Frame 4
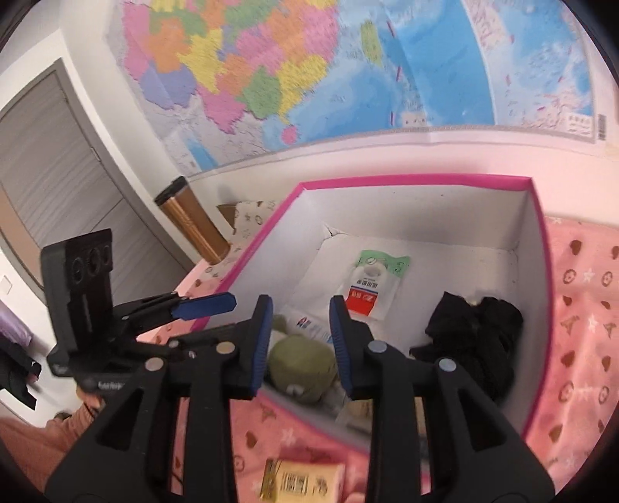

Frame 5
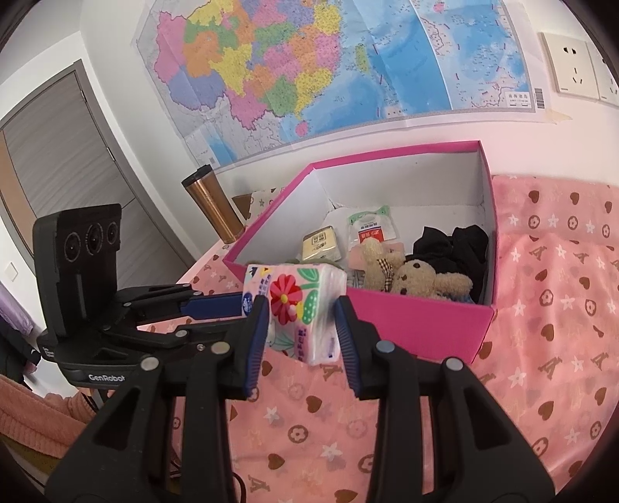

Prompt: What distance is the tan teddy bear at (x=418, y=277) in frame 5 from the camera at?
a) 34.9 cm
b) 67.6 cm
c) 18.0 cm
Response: c

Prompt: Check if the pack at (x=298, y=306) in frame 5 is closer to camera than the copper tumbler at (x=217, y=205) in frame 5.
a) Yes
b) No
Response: a

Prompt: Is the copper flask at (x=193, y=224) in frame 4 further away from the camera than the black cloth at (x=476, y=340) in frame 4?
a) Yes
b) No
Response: a

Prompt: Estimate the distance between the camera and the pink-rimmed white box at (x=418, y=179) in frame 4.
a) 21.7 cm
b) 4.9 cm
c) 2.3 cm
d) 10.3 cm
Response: a

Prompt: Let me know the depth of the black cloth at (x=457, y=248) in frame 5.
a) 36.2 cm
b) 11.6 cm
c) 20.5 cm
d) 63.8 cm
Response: c

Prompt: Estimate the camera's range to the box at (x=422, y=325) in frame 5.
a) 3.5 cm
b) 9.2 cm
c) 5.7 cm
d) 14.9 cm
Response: d

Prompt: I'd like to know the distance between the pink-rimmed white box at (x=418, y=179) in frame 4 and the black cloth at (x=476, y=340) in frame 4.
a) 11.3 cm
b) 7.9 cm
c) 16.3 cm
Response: c

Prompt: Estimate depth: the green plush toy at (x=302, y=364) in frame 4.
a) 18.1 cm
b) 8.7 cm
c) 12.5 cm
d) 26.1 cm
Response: a

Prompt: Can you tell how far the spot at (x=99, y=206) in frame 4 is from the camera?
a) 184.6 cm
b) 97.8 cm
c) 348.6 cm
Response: b

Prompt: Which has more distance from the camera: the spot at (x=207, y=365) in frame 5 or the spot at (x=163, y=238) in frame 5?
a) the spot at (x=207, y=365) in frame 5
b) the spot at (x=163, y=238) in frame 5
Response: b

